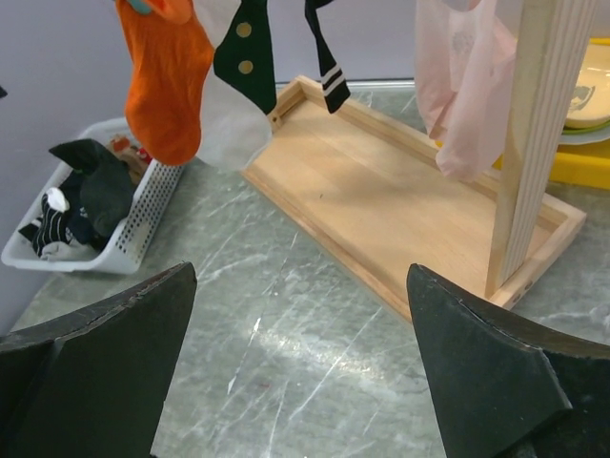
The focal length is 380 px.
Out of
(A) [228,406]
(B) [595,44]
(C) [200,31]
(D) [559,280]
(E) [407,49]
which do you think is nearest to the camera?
(C) [200,31]

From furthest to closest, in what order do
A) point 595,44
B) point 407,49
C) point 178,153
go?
point 407,49
point 595,44
point 178,153

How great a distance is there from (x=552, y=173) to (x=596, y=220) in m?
0.08

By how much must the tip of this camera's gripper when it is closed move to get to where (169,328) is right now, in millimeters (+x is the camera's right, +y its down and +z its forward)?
(-42, 15, -25)

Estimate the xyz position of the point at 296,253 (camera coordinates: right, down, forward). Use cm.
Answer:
(-2.4, 4.2, 59.7)

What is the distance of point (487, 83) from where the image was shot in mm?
319

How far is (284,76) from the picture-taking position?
866 millimetres

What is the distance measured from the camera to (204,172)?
77.9 centimetres

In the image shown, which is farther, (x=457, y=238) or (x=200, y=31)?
(x=457, y=238)

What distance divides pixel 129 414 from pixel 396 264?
46.0cm

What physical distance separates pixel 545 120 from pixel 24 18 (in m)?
0.89

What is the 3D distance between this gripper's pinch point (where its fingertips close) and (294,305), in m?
0.41

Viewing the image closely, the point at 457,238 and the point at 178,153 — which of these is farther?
the point at 457,238

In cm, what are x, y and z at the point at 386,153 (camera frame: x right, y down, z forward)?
(12.8, -12.6, 64.3)

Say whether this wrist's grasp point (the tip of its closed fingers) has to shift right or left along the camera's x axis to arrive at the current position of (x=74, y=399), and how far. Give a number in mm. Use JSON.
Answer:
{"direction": "left", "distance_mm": 44}

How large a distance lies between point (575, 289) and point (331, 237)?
324 millimetres

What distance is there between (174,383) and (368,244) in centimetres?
34.8

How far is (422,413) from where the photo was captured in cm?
42.4

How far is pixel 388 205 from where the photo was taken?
1.916ft

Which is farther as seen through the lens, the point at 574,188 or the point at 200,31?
the point at 574,188

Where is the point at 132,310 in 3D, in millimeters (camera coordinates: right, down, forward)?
(-48, 22, 100)

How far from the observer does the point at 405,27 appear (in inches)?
26.50

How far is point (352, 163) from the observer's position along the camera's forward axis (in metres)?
0.65

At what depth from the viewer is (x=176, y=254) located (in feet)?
2.23

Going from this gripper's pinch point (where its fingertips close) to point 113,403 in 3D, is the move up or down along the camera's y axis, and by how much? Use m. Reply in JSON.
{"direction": "down", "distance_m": 0.025}

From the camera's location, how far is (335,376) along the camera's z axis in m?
0.48

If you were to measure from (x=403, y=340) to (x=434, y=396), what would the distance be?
0.38 meters
